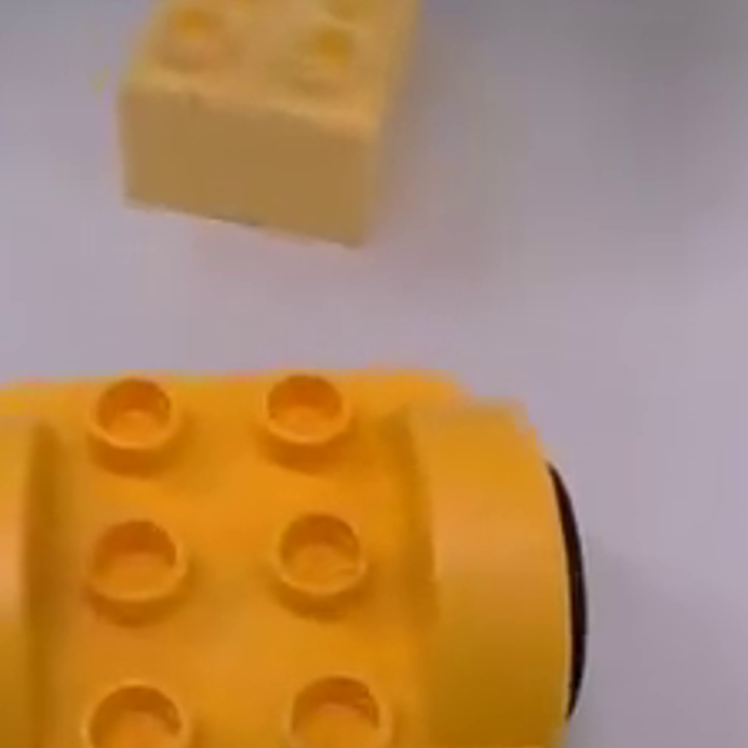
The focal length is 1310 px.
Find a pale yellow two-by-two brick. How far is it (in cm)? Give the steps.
Position in the image: (267, 68)
Opposite edges: (134, 53), (395, 108)
Size in pixels = √((395 − 134)² + (108 − 53)²) = 267 px
Physical size ≈ 3.3 cm
Distance = focal length × physical size ÷ size in pixels = 1310 × 3.3 ÷ 267 = 16.2 cm
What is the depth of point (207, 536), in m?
0.12
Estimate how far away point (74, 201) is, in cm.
17.4
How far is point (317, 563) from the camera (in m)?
0.12
